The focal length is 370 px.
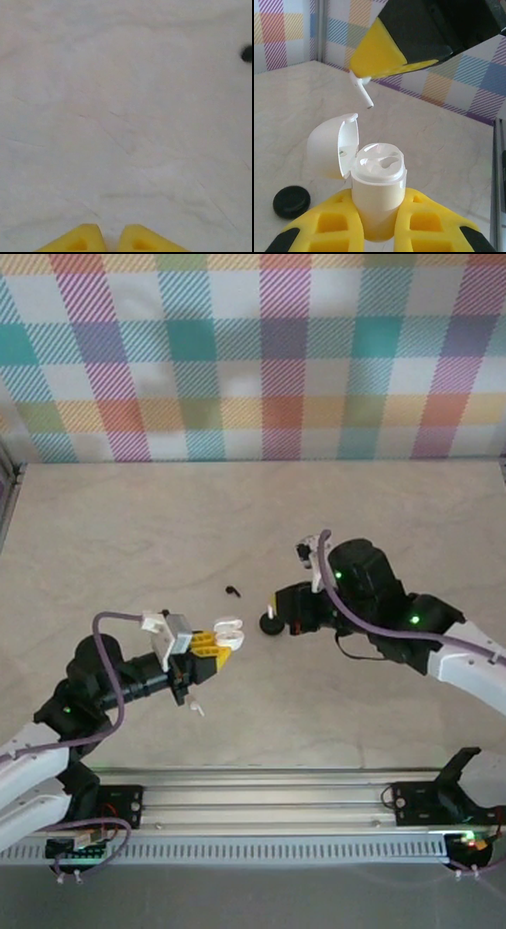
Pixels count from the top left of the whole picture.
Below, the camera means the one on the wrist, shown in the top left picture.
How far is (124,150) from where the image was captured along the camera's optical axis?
36.9 centimetres

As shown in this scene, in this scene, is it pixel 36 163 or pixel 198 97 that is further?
pixel 36 163

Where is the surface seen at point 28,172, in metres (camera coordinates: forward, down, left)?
(0.421, 0.054, 0.112)

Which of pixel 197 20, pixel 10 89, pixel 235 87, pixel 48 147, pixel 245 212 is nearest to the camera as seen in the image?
pixel 245 212

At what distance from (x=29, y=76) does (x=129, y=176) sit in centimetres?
21.1

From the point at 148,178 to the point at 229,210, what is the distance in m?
0.078

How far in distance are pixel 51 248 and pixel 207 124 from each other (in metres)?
0.273

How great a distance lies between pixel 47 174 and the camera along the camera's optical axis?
1.335ft

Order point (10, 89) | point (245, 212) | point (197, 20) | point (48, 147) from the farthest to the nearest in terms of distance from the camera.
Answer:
point (10, 89) > point (48, 147) > point (197, 20) > point (245, 212)

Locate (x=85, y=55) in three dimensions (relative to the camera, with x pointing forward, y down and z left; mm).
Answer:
(437, -84, 49)

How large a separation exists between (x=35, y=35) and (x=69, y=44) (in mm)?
72

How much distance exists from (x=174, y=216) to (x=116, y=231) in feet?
0.191

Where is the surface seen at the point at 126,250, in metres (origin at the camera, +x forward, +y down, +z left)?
(0.079, 0.026, 0.000)

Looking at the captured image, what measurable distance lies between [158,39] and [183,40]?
0.029 meters

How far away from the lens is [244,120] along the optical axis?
32.0cm

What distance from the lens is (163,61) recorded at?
380mm

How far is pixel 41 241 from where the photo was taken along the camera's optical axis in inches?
15.06

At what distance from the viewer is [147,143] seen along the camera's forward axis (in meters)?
0.359

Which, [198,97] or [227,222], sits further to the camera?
[198,97]

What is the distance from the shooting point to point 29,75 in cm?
47.7

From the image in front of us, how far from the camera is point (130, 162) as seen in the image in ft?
1.184

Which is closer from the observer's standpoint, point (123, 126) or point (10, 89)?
point (123, 126)

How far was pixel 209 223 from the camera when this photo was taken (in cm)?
30.7
